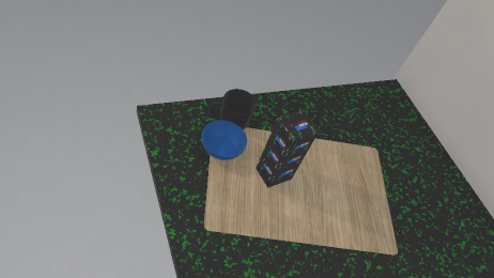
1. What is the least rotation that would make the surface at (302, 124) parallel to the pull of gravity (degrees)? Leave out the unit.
90
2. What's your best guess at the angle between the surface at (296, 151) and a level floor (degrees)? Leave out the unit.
90
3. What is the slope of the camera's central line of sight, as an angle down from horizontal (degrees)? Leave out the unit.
50
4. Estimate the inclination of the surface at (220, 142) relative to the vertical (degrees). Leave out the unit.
90
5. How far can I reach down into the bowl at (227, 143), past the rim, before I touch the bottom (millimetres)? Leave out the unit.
38
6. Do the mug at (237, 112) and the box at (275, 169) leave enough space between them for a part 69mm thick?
yes
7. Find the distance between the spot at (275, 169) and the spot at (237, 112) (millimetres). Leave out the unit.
234
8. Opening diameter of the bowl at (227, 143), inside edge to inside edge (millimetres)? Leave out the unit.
107
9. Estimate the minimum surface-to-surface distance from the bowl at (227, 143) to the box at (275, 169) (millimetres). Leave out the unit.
42
